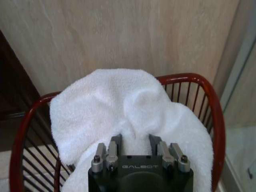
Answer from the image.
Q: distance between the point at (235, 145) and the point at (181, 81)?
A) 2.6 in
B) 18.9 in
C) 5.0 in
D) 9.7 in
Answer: D) 9.7 in
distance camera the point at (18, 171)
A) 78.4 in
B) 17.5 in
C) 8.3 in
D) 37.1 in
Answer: C) 8.3 in
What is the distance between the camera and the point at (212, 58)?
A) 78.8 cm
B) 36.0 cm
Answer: B) 36.0 cm
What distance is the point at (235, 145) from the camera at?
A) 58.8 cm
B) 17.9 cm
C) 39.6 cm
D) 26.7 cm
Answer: C) 39.6 cm
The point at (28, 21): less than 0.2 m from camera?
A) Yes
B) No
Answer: B) No
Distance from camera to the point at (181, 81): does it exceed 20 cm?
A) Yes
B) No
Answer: A) Yes
